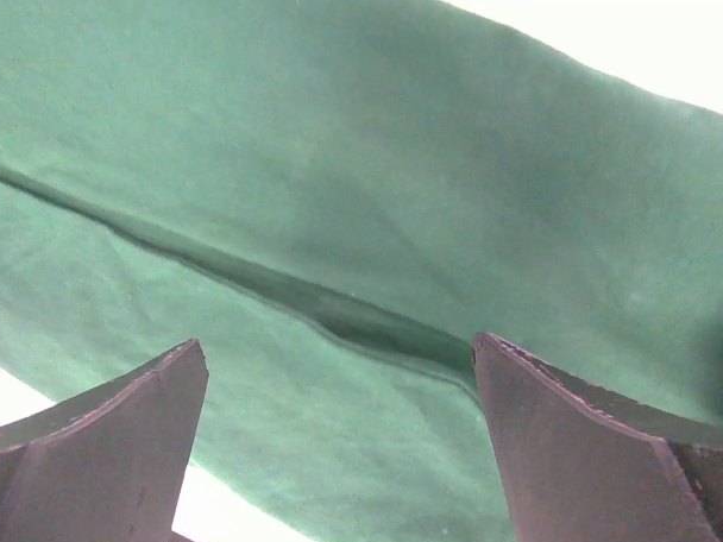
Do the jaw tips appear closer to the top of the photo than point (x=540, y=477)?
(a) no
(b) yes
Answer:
(b)
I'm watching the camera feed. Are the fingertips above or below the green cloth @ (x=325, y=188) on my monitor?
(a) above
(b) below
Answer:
(b)
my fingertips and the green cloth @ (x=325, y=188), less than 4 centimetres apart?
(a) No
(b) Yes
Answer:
(a)
